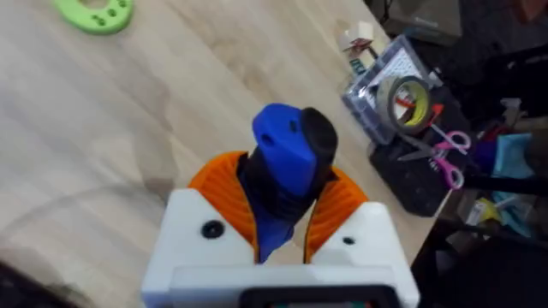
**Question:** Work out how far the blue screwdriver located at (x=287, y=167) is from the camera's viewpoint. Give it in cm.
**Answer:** 16.8

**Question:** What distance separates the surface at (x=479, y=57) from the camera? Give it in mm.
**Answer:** 2243

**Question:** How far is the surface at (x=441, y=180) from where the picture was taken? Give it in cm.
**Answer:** 61.1

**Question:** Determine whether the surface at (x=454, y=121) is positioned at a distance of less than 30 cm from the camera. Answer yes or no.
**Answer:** No

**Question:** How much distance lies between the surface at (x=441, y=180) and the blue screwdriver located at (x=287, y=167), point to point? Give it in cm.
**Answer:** 54.5

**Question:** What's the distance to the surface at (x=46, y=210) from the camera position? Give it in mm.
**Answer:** 382

